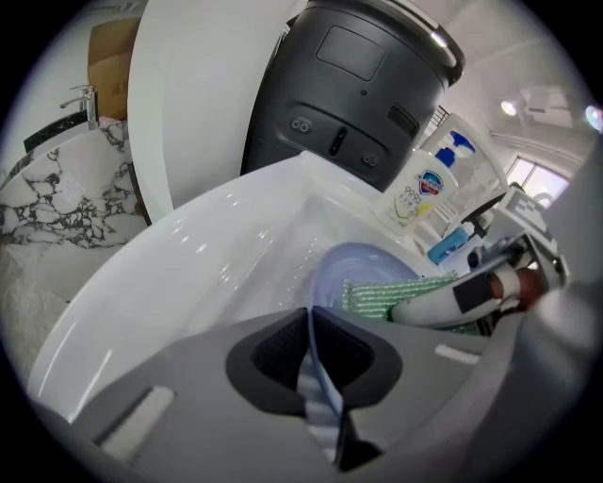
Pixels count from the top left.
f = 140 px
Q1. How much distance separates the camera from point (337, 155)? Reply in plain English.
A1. The camera is 38.3 cm from point (337, 155).

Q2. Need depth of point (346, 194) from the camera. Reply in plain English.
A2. Roughly 25.4 cm.

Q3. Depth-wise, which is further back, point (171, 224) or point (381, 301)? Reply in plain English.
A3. I'd go with point (381, 301).

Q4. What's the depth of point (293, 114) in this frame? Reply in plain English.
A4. Depth: 31.5 cm.

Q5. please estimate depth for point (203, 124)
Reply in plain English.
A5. 19.4 cm from the camera.

